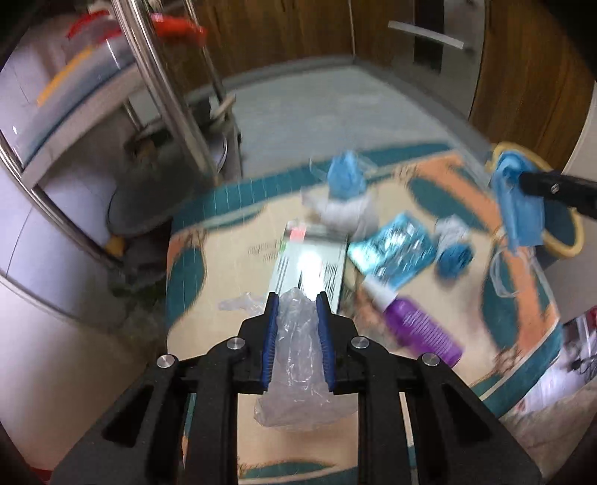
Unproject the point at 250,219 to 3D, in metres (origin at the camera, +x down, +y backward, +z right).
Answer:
(-0.035, -0.304, -0.061)

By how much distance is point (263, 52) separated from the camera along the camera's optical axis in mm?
1075

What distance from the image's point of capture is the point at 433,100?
72.6cm

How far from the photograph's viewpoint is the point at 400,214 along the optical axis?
275 millimetres

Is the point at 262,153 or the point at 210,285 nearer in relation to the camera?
the point at 210,285

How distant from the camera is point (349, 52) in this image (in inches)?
45.28

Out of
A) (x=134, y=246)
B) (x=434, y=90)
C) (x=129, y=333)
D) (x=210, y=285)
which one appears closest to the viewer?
(x=210, y=285)

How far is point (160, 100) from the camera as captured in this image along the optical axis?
204 mm

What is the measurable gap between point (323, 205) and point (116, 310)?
0.543 metres

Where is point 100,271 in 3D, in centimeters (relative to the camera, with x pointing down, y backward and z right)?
(6.3, -40.1, -46.8)

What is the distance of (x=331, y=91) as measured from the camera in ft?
3.305

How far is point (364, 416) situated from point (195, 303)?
24.9cm

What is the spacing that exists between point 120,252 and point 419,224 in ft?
1.635

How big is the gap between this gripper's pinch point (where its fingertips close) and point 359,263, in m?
0.131

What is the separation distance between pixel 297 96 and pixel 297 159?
57.8cm

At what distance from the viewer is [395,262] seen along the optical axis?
0.234 meters

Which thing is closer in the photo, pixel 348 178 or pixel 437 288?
pixel 437 288

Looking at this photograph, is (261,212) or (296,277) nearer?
(296,277)

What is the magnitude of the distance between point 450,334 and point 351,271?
0.133 meters

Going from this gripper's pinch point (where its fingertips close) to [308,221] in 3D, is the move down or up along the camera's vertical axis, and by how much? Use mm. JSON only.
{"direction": "up", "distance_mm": 64}

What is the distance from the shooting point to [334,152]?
0.716 metres

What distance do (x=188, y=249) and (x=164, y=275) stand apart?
0.231 metres

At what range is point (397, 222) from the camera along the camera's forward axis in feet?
0.855

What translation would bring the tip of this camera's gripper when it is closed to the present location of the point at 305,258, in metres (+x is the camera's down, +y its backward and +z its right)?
(-0.021, -0.110, 0.010)

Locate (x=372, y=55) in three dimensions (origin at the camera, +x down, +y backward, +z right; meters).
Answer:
(-1.148, -0.975, 0.464)

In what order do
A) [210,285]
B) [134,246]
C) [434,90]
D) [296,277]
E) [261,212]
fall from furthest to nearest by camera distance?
[434,90] > [134,246] > [261,212] > [210,285] > [296,277]

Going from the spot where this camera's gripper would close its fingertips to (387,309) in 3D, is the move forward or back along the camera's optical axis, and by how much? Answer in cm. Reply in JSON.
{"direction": "forward", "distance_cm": 7.0}
